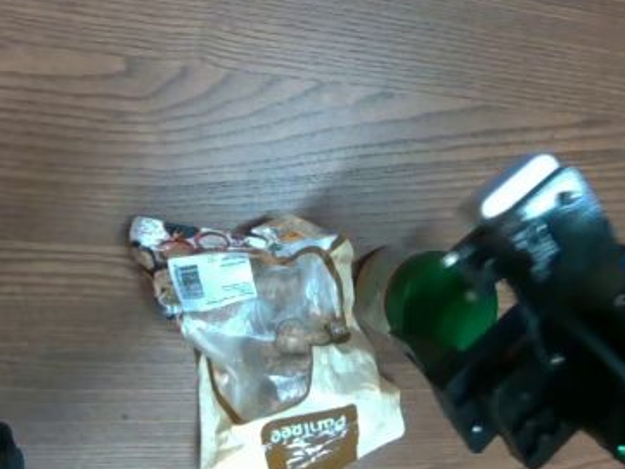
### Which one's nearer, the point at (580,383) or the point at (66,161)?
The point at (580,383), I think.

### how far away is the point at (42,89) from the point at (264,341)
0.214 meters

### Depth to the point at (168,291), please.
Close to 0.348 meters.

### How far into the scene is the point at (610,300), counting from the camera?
0.236 meters.

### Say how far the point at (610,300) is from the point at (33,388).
I get 0.341 meters.

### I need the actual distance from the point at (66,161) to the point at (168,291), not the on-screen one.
Around 0.108 meters, point to point.

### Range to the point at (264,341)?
0.370 meters.

